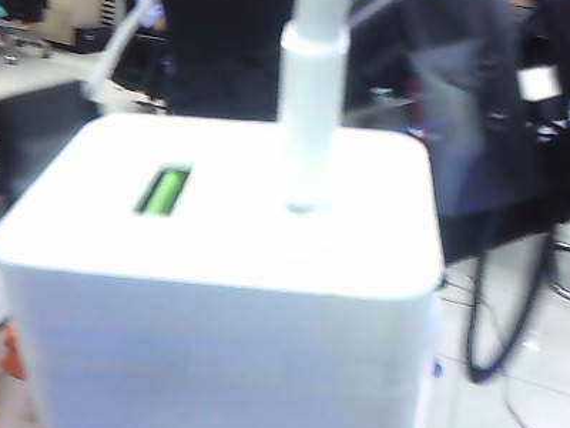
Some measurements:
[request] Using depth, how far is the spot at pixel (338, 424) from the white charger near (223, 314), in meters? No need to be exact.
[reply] around 0.02 m
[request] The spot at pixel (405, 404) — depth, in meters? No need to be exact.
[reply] around 0.07 m
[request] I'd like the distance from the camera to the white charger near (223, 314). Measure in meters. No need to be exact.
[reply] around 0.06 m
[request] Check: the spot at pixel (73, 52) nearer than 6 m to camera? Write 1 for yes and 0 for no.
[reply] 1
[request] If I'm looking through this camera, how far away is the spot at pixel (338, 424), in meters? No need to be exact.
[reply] around 0.07 m
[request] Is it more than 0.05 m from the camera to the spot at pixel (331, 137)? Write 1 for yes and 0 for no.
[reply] 1
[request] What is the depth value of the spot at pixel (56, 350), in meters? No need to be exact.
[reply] around 0.07 m
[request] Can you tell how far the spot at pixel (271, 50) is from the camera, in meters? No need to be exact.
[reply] around 0.21 m
